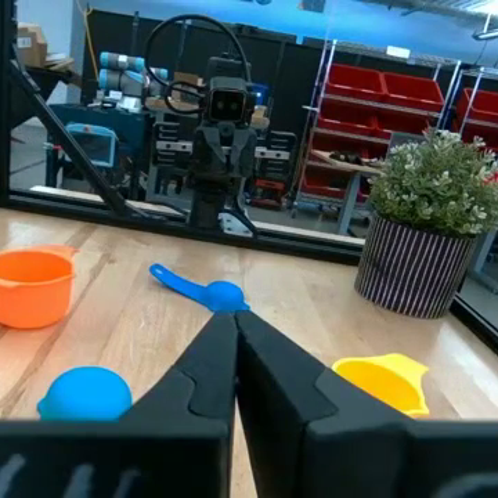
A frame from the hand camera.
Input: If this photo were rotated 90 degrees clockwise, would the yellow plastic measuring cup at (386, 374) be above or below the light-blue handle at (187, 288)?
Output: below
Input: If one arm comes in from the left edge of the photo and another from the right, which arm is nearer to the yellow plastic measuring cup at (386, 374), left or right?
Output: right
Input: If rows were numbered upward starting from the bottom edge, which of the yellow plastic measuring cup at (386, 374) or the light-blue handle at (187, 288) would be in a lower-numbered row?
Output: the yellow plastic measuring cup
